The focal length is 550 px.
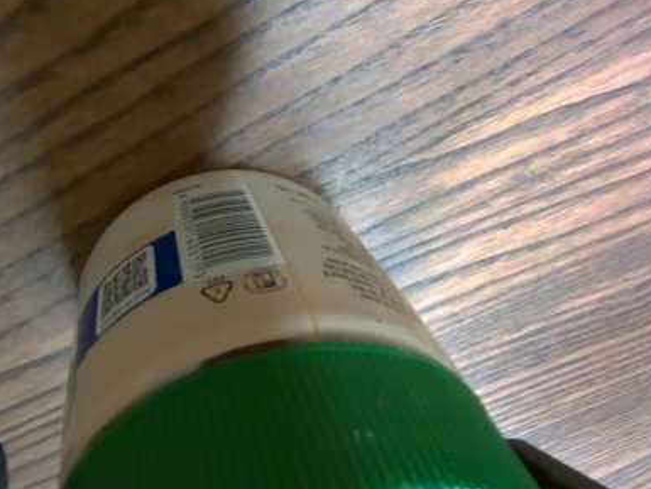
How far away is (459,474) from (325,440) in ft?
0.046

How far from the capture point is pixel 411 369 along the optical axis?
7.0 centimetres

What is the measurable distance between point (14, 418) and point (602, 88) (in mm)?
169

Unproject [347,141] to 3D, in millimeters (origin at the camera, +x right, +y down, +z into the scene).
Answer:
(4, -23, 126)

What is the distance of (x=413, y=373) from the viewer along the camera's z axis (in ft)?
0.226

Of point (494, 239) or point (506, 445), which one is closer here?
point (506, 445)

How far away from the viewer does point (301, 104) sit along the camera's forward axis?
4.68 inches

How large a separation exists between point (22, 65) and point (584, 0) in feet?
0.382

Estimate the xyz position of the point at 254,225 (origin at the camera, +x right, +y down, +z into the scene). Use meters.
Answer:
(-0.012, -0.003, 0.093)

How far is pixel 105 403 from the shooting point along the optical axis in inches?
2.63

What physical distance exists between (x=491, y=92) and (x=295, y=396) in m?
0.097

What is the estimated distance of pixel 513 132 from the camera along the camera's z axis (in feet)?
0.456

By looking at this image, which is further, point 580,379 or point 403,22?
point 580,379

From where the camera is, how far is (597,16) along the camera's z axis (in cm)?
13.1

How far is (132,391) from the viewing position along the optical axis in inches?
2.57

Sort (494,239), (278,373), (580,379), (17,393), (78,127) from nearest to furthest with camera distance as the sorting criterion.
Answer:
(278,373), (78,127), (17,393), (494,239), (580,379)

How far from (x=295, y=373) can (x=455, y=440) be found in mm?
19

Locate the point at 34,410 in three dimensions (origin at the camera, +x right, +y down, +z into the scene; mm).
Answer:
(-77, 44, 135)

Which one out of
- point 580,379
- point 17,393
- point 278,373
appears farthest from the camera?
point 580,379

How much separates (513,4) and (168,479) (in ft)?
0.378

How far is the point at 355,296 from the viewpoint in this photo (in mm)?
80

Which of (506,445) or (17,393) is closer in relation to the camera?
(506,445)

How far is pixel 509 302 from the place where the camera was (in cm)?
16.8
